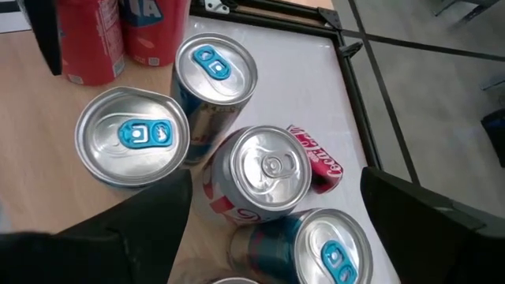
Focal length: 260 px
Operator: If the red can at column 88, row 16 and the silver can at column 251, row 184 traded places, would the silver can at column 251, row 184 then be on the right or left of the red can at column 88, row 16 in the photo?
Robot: left
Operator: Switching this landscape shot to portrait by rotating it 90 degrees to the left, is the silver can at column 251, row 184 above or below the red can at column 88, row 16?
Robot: above
